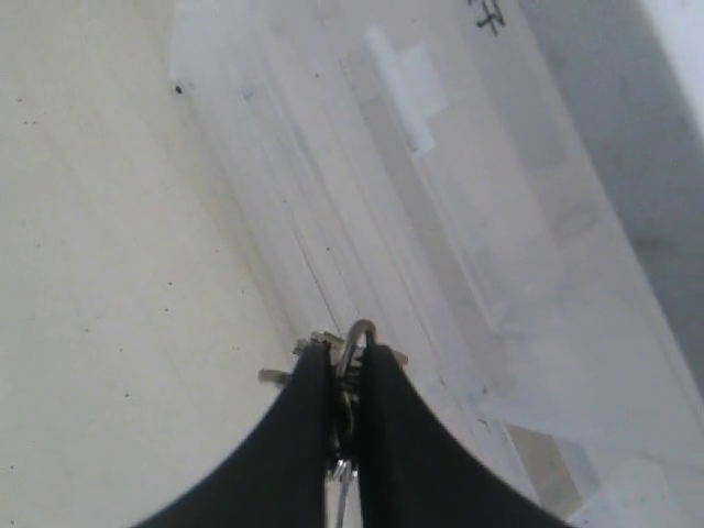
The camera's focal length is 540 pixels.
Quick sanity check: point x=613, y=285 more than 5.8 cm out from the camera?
Yes

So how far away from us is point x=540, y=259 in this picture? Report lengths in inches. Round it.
That's 4 in.

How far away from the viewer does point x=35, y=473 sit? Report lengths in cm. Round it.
The depth is 23 cm.

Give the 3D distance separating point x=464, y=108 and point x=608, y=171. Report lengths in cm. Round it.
Just about 4 cm.

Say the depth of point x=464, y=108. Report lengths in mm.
109 mm or so.

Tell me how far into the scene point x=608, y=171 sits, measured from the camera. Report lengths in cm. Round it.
Looks like 8 cm.

